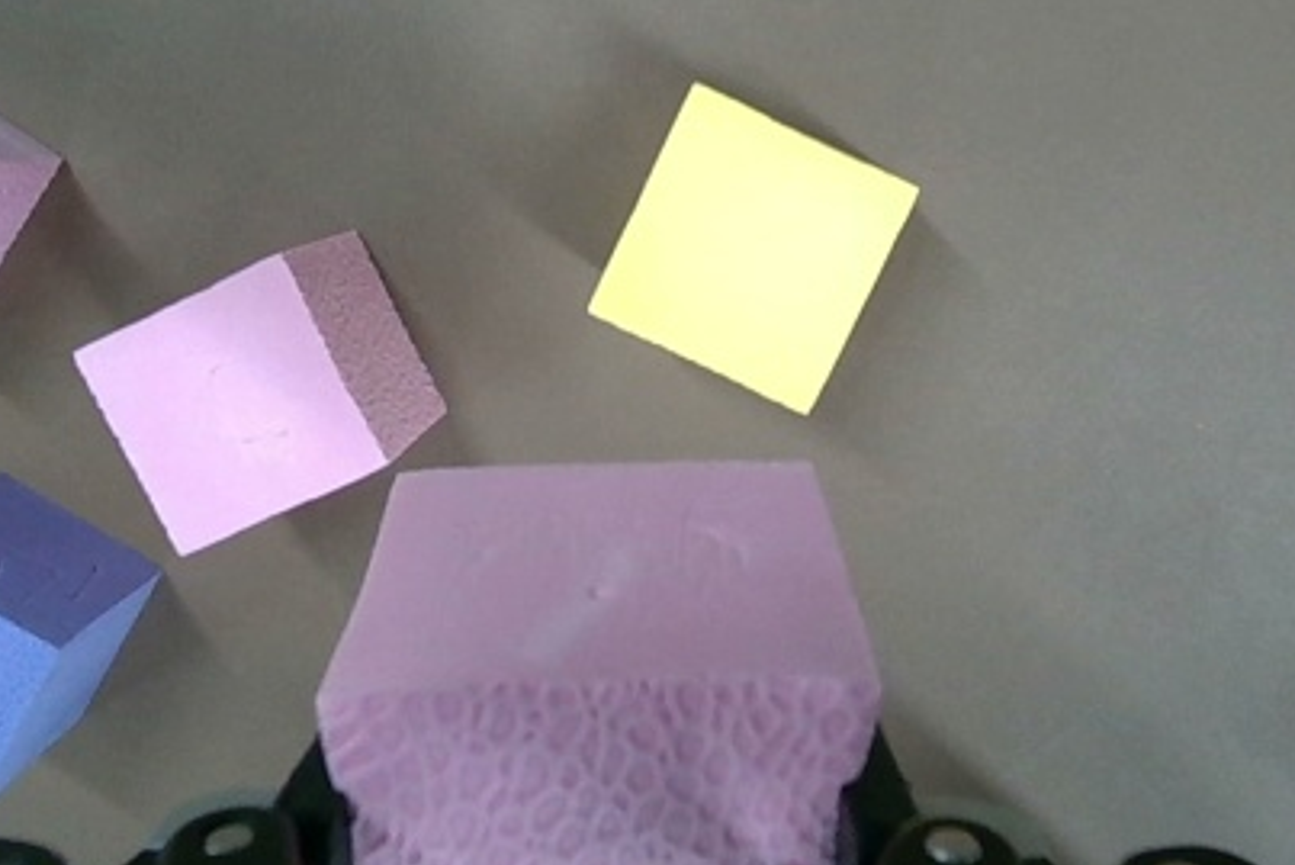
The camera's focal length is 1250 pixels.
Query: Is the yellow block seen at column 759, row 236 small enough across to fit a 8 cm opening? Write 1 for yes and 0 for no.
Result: 1
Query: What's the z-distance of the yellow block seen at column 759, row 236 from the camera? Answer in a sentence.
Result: The range from the camera to the yellow block seen at column 759, row 236 is 30.2 cm.
